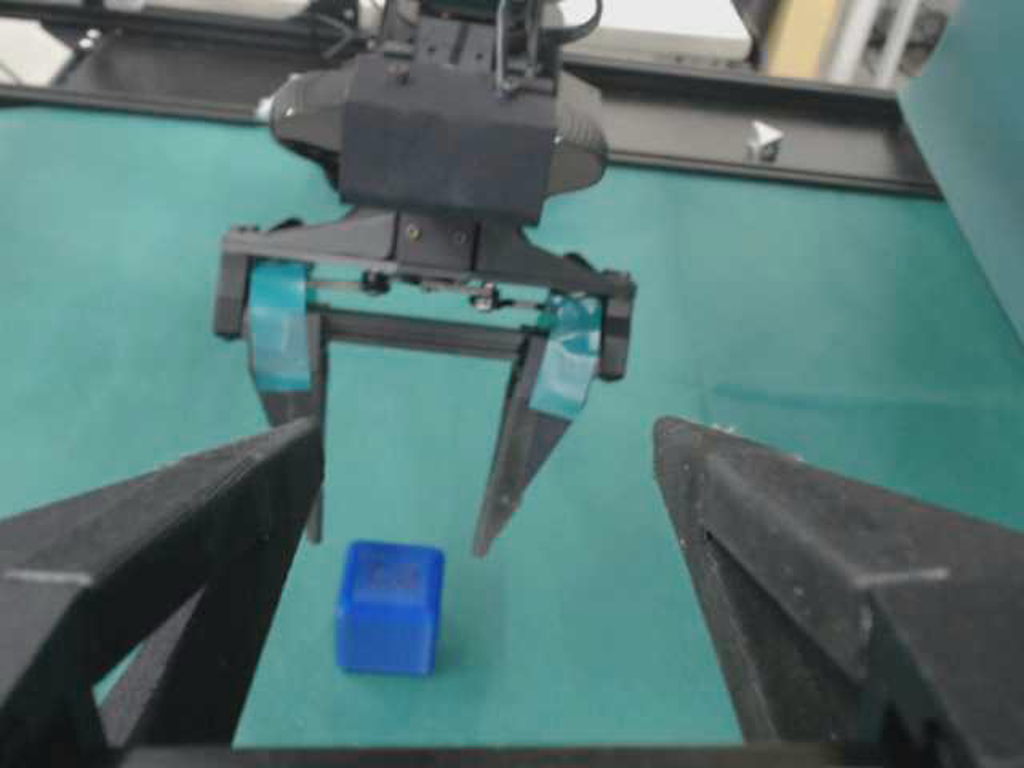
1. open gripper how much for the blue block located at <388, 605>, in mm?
Close to 39 mm.
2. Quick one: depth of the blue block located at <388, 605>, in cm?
Approximately 39.2 cm.
